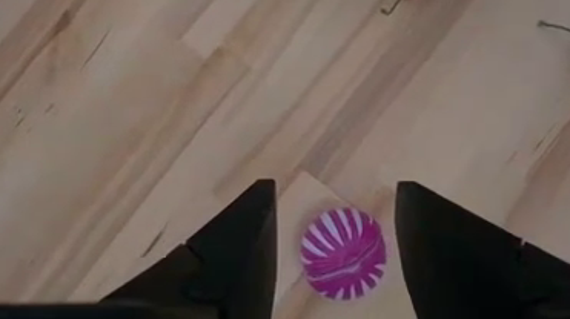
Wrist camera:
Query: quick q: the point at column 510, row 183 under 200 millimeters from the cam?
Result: no
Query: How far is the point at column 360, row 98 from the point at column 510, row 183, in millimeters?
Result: approximately 125 millimeters
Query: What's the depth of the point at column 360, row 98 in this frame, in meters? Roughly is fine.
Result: approximately 0.34 meters
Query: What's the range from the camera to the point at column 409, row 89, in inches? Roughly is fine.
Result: approximately 14 inches
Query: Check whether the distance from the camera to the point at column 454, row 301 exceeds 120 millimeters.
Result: no
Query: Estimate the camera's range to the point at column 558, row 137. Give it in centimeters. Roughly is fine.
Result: approximately 36 centimeters
